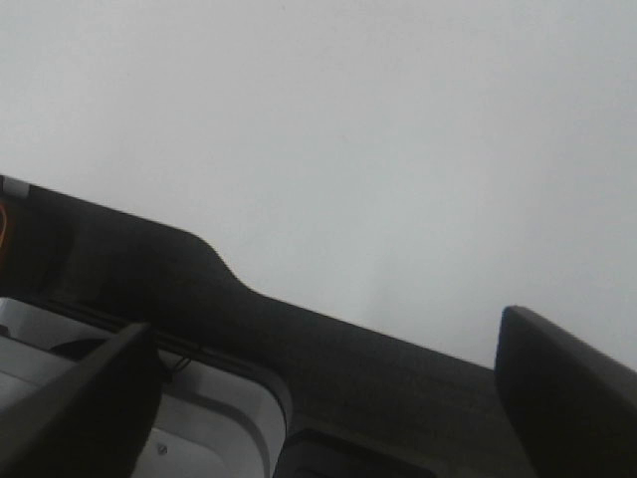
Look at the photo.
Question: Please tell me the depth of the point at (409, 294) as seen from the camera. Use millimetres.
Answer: 312 millimetres

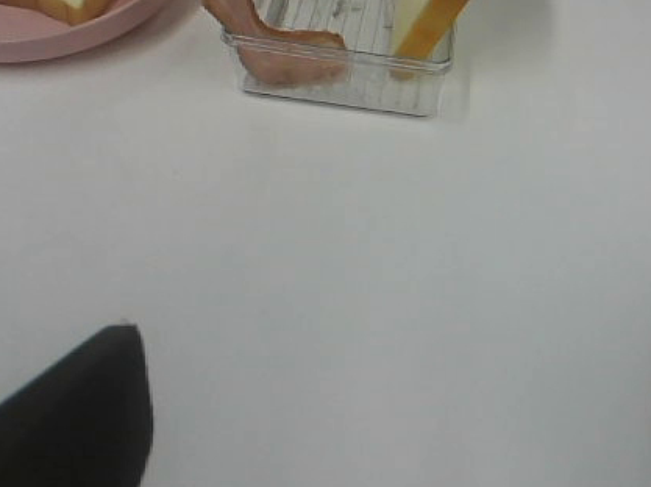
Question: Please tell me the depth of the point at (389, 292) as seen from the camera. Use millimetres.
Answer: 398 millimetres

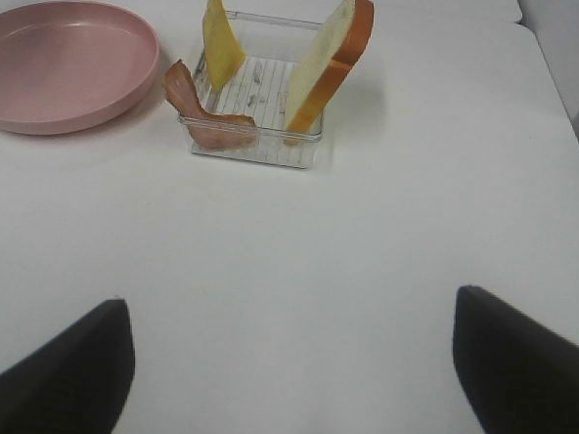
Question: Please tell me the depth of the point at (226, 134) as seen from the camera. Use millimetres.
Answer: 447 millimetres

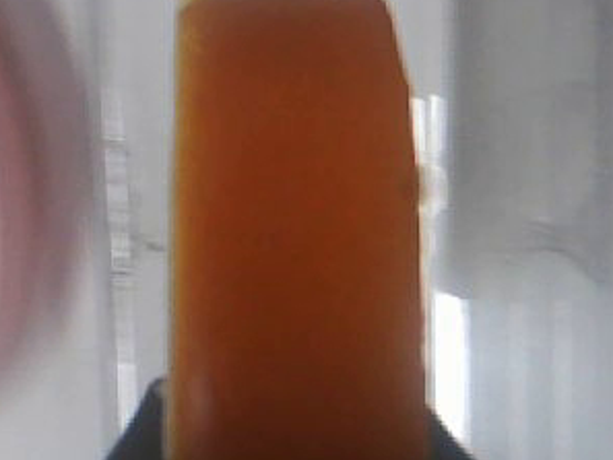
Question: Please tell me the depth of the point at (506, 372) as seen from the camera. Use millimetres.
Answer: 273 millimetres

